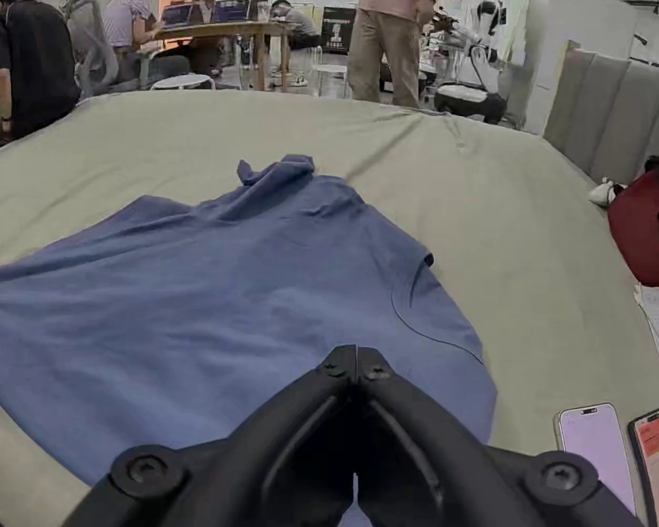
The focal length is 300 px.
Which is nearer to us in this shot, point x=442, y=40 or point x=314, y=361?

Point x=314, y=361.

What's the depth to point x=280, y=311? Measure in inches.

10.2 inches.

Can you tell if point x=113, y=134 is closer to the camera than point x=164, y=217? Reply YES or NO.

NO.

I want to know how far point x=523, y=58 is from the camera. Measure in inches.

86.5 inches.

distance camera point x=496, y=359
Measure in inches.

9.2 inches.

